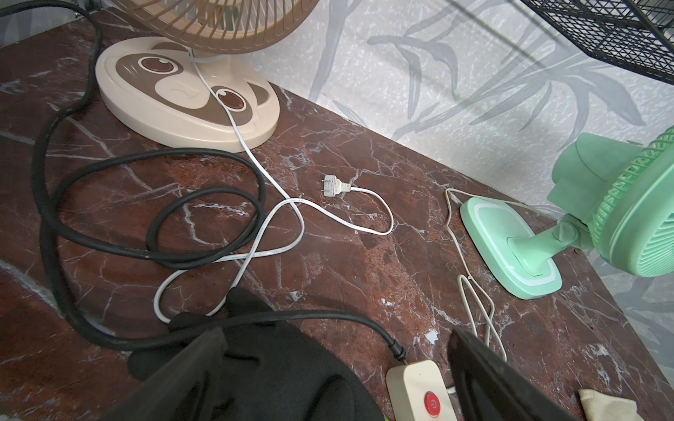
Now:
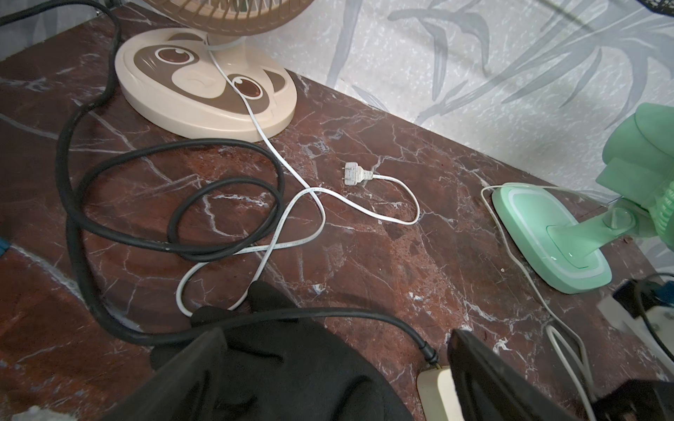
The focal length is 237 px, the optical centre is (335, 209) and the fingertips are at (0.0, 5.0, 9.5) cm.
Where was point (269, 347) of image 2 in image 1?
[246, 350]
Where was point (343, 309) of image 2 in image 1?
[320, 312]
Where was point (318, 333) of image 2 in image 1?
[294, 336]
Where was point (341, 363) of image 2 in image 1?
[316, 363]
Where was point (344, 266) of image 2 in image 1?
[320, 274]
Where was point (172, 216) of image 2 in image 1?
[151, 224]
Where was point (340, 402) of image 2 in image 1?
[314, 399]
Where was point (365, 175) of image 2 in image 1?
[343, 188]
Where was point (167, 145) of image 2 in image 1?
[148, 154]
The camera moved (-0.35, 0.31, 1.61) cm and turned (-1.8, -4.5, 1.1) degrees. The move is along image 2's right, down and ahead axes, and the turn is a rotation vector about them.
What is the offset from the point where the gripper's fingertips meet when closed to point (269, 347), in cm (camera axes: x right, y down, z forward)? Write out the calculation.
In image 1: (246, 350)
Lens distortion: small
Without the rotation = (246, 350) rotated by (1.8, 4.5, -1.1) degrees = (271, 338)
Shift in y = 338 - 347 = -9 px, too small to triangulate
Depth by eye ≈ 17.7 cm
Right of the camera ≈ -4.9 cm
Down from the camera ≈ 9.7 cm
From the fingertips = (right, down, depth) - fingertips = (-4.9, 9.7, 17.7) - (0.0, 5.0, 9.5) = (-4.9, 4.7, 8.2) cm
Between the fingers? no
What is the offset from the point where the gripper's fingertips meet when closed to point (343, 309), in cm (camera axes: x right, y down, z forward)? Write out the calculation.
In image 1: (320, 312)
Lens distortion: small
Without the rotation = (320, 312) rotated by (1.8, 4.5, -1.1) degrees = (341, 303)
Shift in y = 303 - 309 = -6 px, too small to triangulate
Depth by eye ≈ 20.1 cm
Right of the camera ≈ 0.7 cm
Down from the camera ≈ 8.0 cm
From the fingertips = (right, down, depth) - fingertips = (0.7, 8.0, 20.1) - (0.0, 5.0, 9.5) = (0.7, 3.0, 10.6) cm
Between the fingers? no
